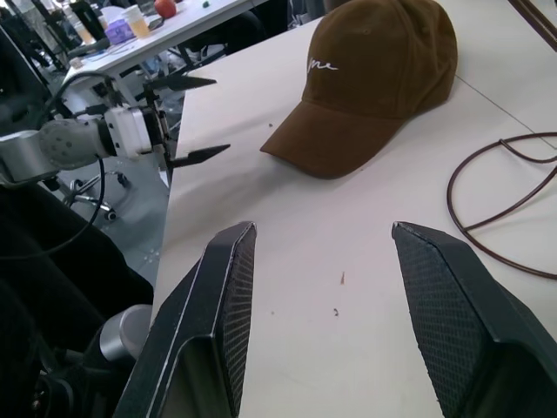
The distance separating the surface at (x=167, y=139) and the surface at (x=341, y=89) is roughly 211 mm.
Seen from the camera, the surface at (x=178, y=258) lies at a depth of 384 mm.
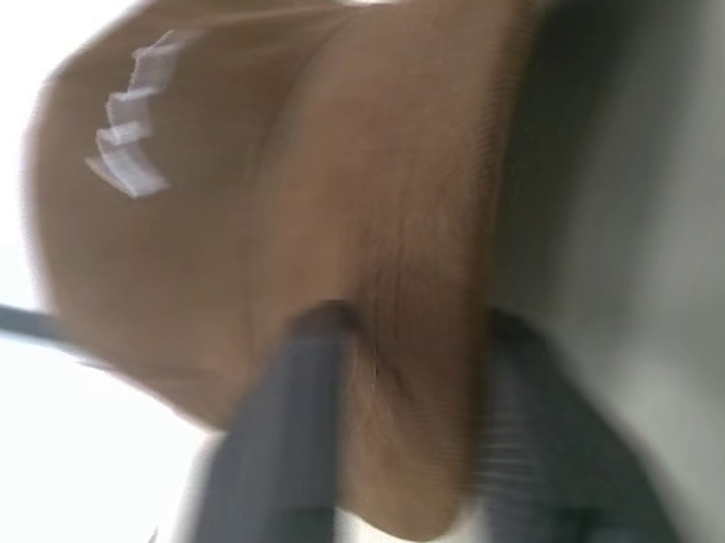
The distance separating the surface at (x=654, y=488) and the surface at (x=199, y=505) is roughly 48 mm.
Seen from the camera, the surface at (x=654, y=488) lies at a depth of 67 mm.
